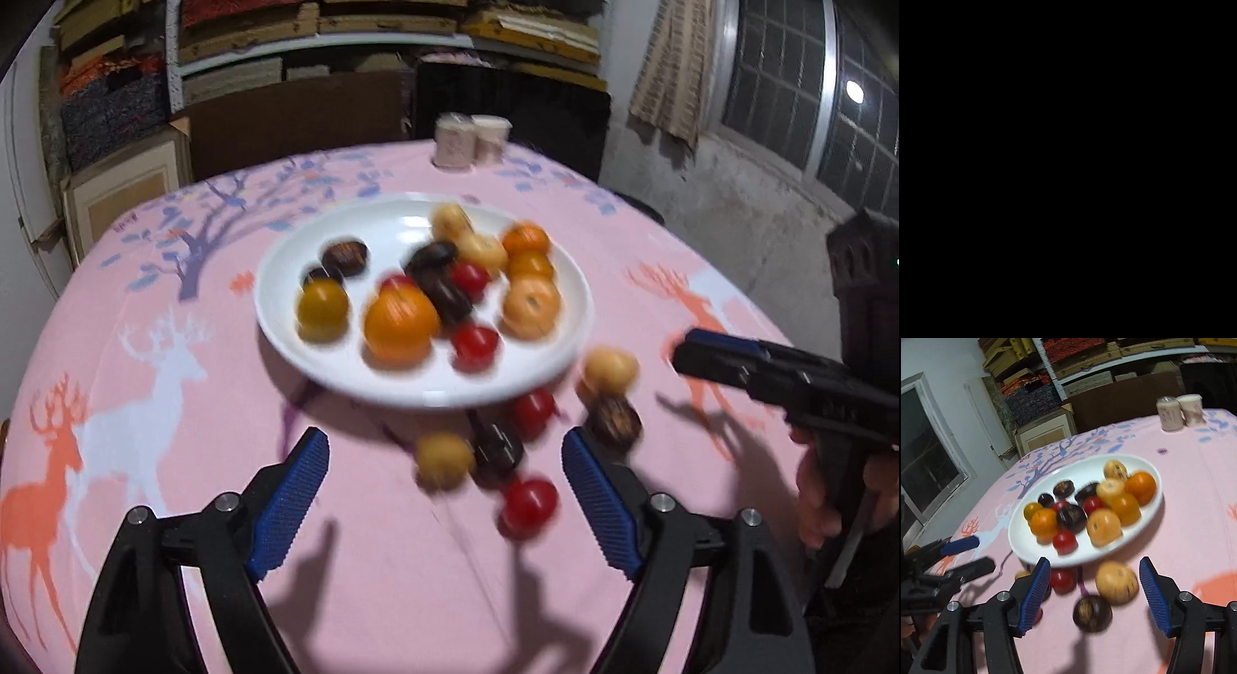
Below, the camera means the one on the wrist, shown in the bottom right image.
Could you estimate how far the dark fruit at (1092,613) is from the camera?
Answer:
5.8 inches
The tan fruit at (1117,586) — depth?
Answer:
5.8 inches
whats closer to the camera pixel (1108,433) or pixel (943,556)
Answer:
pixel (943,556)
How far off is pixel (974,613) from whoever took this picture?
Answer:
2.8 inches
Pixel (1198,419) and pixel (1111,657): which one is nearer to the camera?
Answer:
pixel (1111,657)
